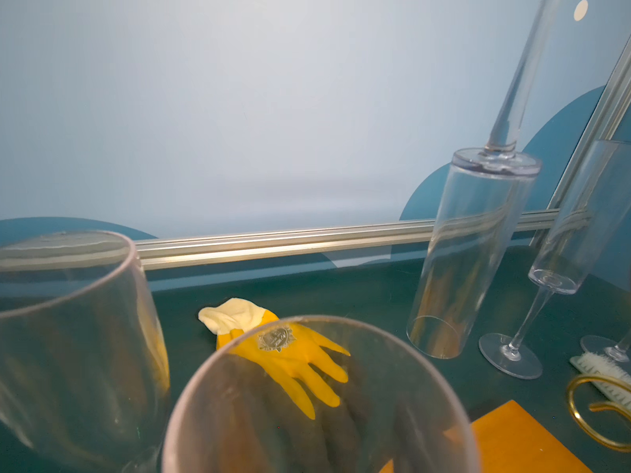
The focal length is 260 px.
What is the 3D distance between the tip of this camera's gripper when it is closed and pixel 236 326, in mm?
251

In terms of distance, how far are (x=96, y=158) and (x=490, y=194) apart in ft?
1.319

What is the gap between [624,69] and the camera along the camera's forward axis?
52.9 centimetres

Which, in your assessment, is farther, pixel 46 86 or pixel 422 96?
pixel 422 96

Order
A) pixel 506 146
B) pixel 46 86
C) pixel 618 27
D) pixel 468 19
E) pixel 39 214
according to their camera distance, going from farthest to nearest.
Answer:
pixel 618 27 → pixel 468 19 → pixel 39 214 → pixel 46 86 → pixel 506 146

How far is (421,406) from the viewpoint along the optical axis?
76mm

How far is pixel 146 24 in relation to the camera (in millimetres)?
298

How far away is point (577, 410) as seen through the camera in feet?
0.916

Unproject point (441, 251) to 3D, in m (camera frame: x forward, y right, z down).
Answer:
(0.173, 0.081, 0.010)

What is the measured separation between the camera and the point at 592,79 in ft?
1.724

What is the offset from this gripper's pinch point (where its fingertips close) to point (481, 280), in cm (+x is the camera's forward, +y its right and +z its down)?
(7.9, 10.7, -3.3)

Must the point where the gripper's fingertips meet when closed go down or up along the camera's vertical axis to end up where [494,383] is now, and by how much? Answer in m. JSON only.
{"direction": "down", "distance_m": 0.103}

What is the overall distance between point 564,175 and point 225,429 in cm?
80.2

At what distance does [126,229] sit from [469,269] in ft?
1.334

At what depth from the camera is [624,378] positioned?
11.80 inches

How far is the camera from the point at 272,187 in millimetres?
408

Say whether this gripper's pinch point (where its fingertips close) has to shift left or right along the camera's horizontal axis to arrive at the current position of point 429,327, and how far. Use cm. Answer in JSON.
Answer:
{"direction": "right", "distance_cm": 8.7}

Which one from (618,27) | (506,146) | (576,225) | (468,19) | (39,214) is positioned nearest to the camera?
(506,146)

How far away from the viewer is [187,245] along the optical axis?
0.369m

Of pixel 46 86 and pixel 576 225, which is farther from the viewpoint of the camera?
pixel 46 86

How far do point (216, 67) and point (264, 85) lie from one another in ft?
0.190

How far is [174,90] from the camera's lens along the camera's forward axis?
0.325m

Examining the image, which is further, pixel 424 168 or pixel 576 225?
pixel 424 168

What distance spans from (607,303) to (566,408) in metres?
0.306

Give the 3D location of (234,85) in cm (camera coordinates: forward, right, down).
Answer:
(34.3, -10.0, -17.0)

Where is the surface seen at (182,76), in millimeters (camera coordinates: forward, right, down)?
(323, -154, -170)

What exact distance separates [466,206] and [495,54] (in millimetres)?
424
